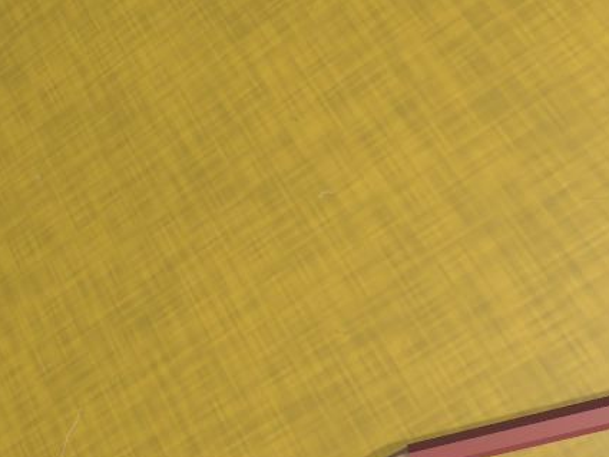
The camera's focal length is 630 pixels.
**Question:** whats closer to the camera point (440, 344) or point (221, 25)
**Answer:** point (440, 344)

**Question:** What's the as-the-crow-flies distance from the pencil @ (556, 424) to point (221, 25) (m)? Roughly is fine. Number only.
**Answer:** 0.19

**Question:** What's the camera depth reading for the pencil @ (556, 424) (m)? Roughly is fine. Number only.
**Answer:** 0.19

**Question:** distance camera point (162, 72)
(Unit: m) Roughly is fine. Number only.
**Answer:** 0.26

